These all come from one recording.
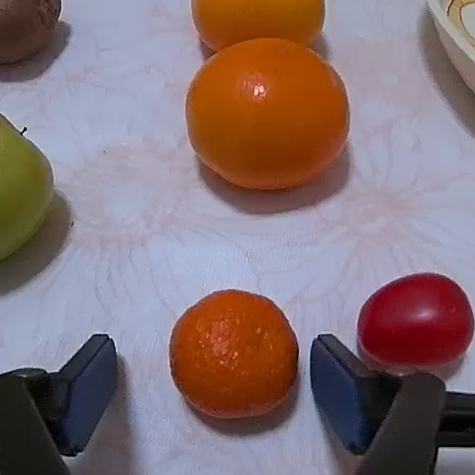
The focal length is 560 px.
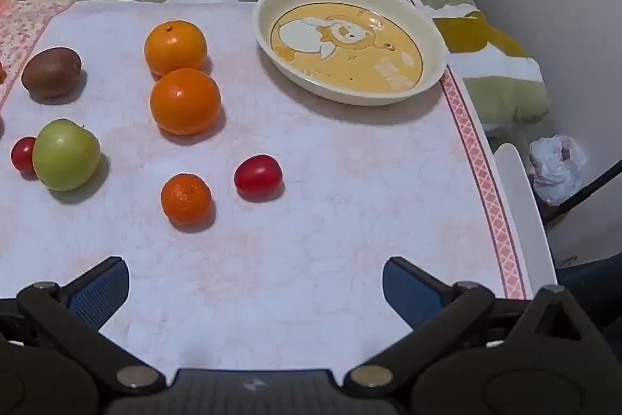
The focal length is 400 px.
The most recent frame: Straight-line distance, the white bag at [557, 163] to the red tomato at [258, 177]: 73.6 centimeters.
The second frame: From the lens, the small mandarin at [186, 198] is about 27.0 centimeters away.
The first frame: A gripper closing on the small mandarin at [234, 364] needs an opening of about 3.5 centimeters.
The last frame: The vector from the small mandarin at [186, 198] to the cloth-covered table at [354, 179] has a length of 13.4 centimeters.
